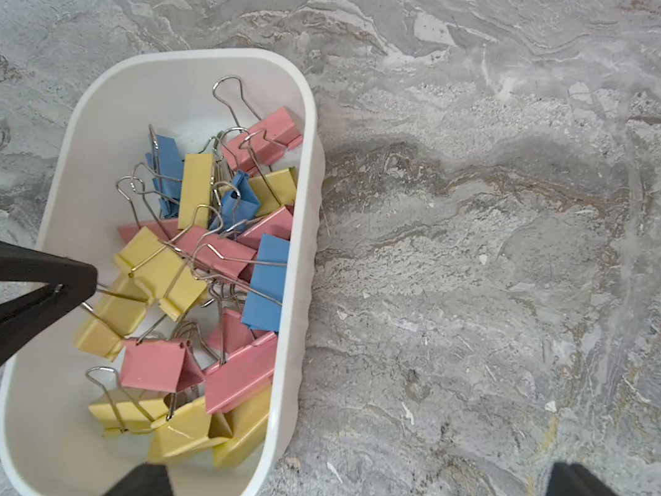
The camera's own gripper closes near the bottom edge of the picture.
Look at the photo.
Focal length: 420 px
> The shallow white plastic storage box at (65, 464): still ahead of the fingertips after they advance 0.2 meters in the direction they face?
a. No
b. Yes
a. No
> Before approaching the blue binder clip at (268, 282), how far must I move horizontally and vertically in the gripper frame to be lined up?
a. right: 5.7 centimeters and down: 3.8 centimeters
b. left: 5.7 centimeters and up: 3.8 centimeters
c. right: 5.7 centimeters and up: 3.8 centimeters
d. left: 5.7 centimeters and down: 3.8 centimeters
d. left: 5.7 centimeters and down: 3.8 centimeters
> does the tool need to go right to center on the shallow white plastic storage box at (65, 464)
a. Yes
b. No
b. No
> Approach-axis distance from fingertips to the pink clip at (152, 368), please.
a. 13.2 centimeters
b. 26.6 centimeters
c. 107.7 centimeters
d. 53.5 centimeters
a. 13.2 centimeters
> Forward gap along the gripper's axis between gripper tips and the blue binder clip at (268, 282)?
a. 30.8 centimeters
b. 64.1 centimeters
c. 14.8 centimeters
c. 14.8 centimeters
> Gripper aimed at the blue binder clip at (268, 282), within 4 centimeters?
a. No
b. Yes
a. No
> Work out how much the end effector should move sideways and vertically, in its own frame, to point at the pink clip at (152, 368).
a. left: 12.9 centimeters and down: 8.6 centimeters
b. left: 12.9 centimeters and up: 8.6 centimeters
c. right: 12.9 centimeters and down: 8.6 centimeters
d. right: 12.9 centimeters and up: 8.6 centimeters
a. left: 12.9 centimeters and down: 8.6 centimeters
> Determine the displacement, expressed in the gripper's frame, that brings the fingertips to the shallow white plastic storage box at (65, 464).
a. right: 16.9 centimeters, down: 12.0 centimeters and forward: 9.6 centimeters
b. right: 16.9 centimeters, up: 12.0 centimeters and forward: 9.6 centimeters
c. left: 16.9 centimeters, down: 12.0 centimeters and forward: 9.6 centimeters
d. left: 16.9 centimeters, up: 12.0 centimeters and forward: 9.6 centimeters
c. left: 16.9 centimeters, down: 12.0 centimeters and forward: 9.6 centimeters
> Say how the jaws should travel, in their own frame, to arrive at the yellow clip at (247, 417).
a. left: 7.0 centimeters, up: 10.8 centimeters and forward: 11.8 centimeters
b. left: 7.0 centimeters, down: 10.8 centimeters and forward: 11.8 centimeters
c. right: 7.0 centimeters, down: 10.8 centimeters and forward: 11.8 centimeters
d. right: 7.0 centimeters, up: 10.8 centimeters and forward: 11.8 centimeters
b. left: 7.0 centimeters, down: 10.8 centimeters and forward: 11.8 centimeters
